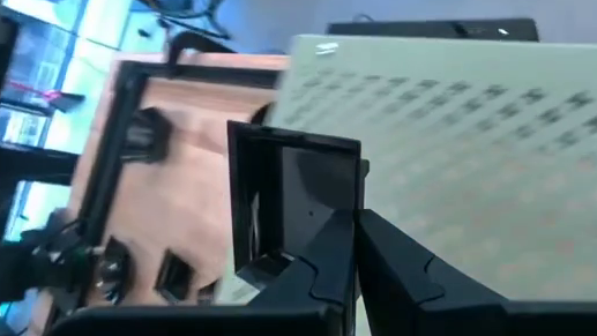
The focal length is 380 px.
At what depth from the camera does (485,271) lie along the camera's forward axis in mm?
148

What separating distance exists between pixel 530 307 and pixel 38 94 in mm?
3812

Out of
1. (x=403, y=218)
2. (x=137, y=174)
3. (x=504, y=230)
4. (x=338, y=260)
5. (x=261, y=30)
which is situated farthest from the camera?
(x=261, y=30)

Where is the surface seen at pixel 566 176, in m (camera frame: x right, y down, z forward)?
(0.101, 0.003, 0.134)

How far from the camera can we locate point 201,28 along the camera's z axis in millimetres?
2138

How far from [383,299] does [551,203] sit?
0.101m

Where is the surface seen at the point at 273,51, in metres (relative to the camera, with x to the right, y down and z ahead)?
(-0.118, -0.555, 1.777)

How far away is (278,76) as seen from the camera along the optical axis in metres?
0.439

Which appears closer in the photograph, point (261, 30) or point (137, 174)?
point (137, 174)

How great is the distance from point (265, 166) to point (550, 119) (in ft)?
0.372

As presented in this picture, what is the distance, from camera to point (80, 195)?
74.5cm

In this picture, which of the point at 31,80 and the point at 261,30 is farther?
the point at 31,80

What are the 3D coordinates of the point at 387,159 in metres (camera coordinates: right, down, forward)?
(0.043, -0.004, 0.178)

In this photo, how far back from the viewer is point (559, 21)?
101.8 centimetres

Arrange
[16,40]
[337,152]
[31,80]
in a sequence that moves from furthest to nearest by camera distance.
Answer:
[31,80] → [16,40] → [337,152]

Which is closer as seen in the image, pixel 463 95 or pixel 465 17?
pixel 463 95

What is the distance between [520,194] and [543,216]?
1.2 cm

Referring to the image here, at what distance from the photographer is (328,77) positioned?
0.211 metres

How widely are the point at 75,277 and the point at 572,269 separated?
71.4 cm

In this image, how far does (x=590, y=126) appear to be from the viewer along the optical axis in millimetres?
132

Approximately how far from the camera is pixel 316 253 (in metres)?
0.076

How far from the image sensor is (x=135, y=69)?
665 mm

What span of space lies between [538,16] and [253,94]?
102.7cm
